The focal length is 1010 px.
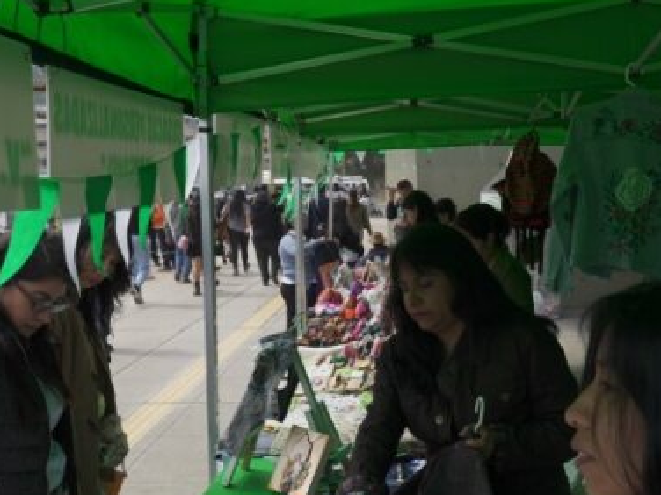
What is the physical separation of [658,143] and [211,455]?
2.53 m

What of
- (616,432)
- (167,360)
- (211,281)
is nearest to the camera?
(616,432)

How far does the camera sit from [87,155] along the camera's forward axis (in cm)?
268

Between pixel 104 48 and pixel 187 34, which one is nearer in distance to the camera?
pixel 104 48

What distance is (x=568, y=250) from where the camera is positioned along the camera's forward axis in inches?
165

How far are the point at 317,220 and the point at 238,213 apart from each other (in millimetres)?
1856

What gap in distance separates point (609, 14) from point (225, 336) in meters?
9.74

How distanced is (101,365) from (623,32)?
2.51 metres

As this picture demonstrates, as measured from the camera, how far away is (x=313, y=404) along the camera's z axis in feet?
14.6

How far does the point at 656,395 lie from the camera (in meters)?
1.20

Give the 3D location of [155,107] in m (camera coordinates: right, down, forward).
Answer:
(-0.64, -0.51, 3.77)

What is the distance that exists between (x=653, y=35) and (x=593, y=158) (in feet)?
2.09

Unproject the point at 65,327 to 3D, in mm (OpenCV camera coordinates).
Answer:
(-866, 265, 3325)

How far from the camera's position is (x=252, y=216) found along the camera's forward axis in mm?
17361

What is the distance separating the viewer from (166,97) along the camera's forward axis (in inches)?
162

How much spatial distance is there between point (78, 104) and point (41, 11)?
0.79ft

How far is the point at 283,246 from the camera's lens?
12.0m

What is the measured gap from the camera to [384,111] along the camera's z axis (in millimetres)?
8104

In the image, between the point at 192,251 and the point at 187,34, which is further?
the point at 192,251

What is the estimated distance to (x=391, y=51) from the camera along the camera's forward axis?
14.4 feet

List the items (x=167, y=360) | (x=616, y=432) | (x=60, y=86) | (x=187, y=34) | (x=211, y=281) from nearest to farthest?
1. (x=616, y=432)
2. (x=60, y=86)
3. (x=187, y=34)
4. (x=211, y=281)
5. (x=167, y=360)

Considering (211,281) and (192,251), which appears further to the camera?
(192,251)

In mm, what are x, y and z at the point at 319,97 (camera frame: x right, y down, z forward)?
(-48, -652, 4468)
